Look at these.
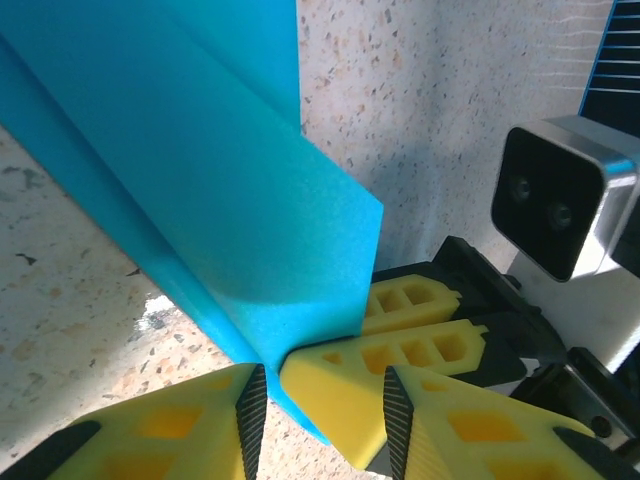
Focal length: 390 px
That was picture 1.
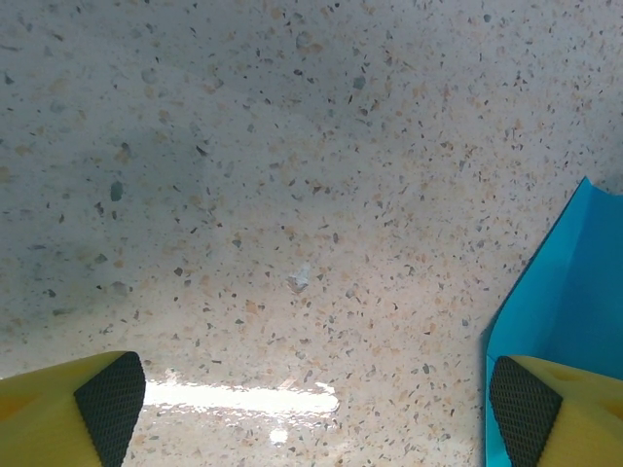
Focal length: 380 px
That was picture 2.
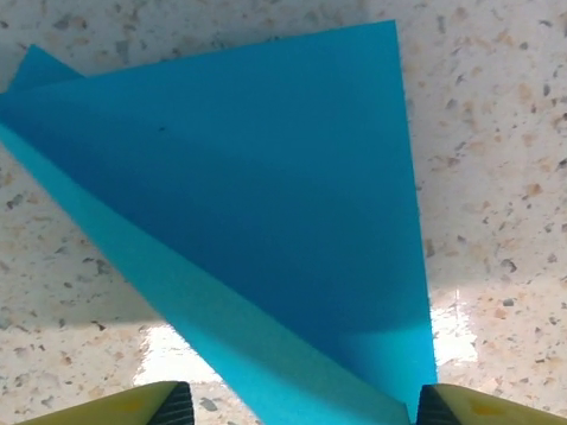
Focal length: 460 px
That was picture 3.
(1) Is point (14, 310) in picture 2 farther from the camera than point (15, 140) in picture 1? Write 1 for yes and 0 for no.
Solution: 1
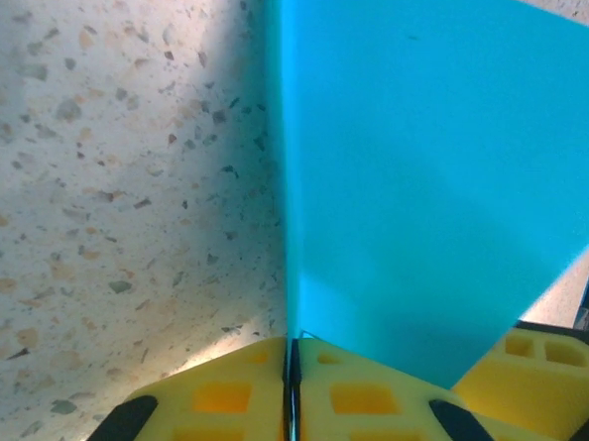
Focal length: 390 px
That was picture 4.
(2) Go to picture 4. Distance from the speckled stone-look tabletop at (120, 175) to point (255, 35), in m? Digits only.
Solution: 0.041
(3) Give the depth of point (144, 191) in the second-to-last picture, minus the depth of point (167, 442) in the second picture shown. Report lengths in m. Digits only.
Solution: -0.027
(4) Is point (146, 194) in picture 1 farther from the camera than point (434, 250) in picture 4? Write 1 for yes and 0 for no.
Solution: 0
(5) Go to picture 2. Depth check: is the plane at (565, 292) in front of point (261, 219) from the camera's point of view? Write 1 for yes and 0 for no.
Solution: 0
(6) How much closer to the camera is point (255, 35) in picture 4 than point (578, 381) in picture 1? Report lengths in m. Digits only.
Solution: 0.044
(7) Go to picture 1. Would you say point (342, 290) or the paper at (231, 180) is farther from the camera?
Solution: point (342, 290)
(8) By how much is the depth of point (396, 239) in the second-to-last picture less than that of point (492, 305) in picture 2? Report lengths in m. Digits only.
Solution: 0.066
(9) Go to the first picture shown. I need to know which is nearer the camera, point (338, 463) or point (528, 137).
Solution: point (528, 137)
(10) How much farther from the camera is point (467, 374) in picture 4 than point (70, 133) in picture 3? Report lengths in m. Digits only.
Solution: 0.021
